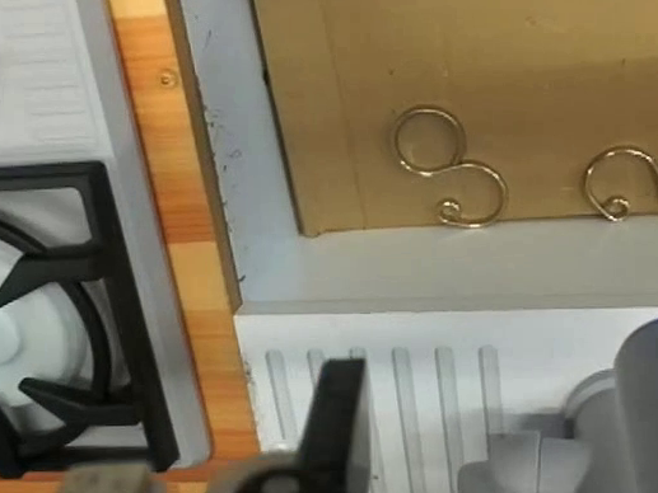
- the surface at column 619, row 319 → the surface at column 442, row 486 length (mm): 111
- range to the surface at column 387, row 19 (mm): 421
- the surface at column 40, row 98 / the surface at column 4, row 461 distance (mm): 159
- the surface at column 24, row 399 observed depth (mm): 421
